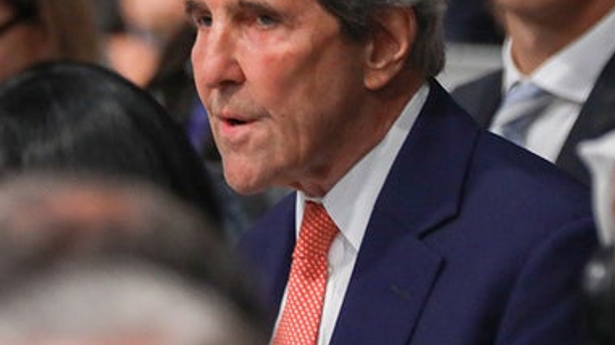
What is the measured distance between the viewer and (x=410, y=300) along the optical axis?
296 inches

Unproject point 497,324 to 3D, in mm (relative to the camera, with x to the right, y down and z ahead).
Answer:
(271, 217, 7405)

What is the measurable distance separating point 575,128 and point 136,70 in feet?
9.70

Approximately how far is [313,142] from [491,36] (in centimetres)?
417

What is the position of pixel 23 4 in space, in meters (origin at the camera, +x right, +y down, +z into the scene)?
(-0.54, -0.32, 9.91)

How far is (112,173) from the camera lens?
22.2ft

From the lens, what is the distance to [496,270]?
24.4ft

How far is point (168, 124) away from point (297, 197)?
4.00 ft

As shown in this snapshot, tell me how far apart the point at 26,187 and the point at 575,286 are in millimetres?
2342

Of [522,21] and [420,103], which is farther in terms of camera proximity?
[522,21]

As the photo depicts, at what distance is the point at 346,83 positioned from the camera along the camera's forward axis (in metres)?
7.85

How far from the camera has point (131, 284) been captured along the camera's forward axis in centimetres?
458

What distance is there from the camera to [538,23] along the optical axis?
954cm

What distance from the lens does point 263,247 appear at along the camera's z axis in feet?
26.9

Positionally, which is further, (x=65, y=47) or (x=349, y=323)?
(x=65, y=47)

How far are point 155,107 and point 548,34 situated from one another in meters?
2.62

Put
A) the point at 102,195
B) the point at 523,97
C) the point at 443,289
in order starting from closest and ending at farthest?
the point at 102,195, the point at 443,289, the point at 523,97

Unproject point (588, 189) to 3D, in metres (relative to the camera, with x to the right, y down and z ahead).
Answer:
(0.42, 0.03, 7.80)

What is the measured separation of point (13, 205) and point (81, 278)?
1.02 feet

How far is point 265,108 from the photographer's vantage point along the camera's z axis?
25.7 ft

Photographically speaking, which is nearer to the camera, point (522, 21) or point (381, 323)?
point (381, 323)

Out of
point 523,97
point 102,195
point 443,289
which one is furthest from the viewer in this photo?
point 523,97

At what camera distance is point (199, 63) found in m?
7.99
